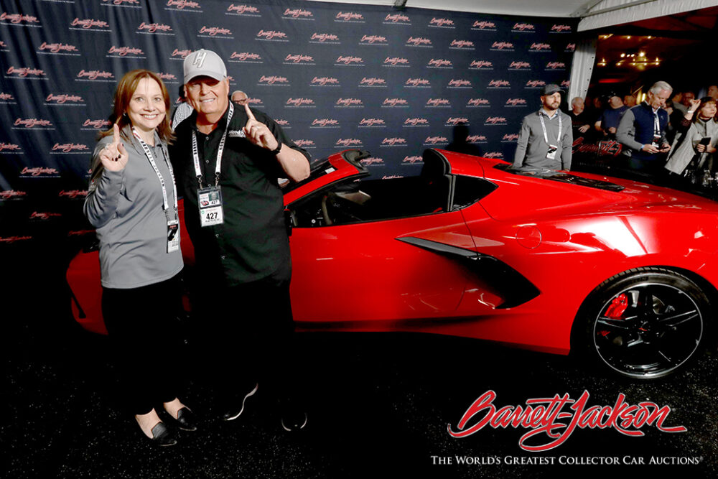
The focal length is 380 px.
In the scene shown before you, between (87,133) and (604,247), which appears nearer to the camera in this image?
(604,247)

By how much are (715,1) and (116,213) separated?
564cm

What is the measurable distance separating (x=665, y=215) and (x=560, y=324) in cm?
72

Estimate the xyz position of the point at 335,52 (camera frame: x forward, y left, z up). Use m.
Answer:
(5.13, 0.31, 2.51)

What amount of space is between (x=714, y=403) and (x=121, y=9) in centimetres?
620

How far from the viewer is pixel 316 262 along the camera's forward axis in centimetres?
204

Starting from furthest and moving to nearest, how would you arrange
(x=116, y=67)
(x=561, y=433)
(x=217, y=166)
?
(x=116, y=67) > (x=561, y=433) > (x=217, y=166)

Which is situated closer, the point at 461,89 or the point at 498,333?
the point at 498,333

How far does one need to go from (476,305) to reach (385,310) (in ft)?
1.59

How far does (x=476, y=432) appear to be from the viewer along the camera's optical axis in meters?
1.81

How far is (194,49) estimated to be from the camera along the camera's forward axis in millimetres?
4664

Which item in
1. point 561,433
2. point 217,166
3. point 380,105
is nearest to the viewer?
point 217,166

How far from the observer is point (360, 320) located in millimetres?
2162

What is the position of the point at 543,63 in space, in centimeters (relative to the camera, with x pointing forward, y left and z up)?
(591, -285, 272)

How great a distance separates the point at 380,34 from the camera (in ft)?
17.1

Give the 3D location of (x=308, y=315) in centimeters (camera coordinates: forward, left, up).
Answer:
(216, 29, -43)

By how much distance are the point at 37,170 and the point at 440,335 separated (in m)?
4.89

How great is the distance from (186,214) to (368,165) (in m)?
4.31

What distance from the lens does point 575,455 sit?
1678 mm

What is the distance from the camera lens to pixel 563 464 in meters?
1.63

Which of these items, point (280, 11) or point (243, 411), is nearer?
point (243, 411)

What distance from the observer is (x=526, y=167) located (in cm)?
232

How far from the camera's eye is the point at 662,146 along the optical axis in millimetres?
4375
